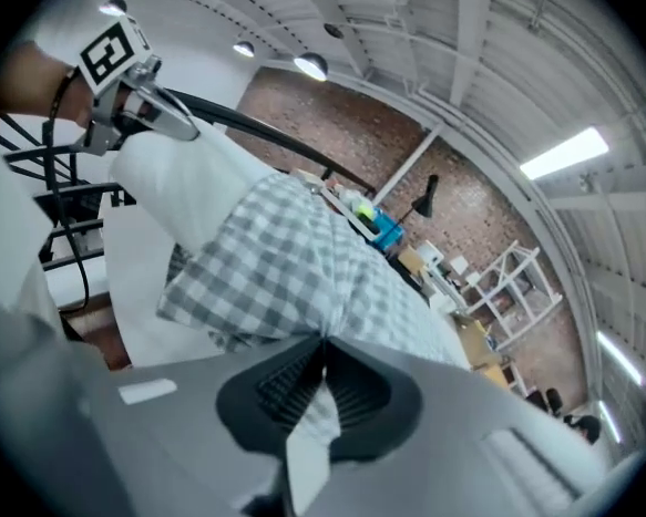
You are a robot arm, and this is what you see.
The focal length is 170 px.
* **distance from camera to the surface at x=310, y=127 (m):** 3.1
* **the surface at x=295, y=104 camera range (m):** 3.2
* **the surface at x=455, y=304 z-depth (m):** 0.8
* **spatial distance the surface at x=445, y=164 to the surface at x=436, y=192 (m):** 0.5
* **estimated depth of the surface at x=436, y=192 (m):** 2.3
